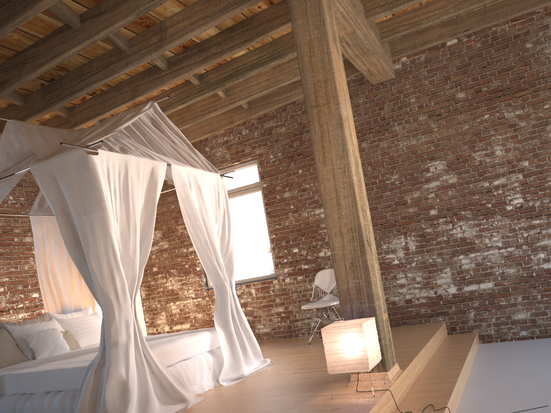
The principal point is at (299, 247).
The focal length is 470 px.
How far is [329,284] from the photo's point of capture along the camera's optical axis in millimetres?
6327

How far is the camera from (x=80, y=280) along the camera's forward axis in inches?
235

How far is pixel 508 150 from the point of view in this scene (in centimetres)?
554

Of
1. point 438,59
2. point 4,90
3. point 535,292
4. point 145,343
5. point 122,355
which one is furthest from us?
point 438,59

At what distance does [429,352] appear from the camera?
4.72 m

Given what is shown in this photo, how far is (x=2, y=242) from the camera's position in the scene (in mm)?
6442

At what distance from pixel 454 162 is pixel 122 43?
3.93 m

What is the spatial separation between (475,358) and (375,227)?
2.07m

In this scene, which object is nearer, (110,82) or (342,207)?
(342,207)

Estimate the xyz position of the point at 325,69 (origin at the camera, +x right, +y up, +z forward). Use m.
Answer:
(0.20, 1.38, 3.68)

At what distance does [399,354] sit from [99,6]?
4.13 m

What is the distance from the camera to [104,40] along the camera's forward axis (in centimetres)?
473

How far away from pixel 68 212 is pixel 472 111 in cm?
457

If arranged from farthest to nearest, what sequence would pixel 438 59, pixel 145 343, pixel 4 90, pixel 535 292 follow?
pixel 438 59
pixel 535 292
pixel 4 90
pixel 145 343

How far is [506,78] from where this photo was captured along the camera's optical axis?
5.54 metres

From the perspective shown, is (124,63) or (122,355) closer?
(122,355)

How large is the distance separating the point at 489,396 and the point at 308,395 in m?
1.45

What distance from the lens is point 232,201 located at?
7255 mm

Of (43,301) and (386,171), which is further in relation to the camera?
(386,171)

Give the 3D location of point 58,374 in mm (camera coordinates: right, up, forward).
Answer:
(-1892, -1003, 3747)

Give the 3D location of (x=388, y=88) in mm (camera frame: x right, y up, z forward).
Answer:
(1146, 2045, 6117)

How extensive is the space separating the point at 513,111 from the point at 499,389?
329 centimetres

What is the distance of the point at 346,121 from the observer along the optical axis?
12.1 feet
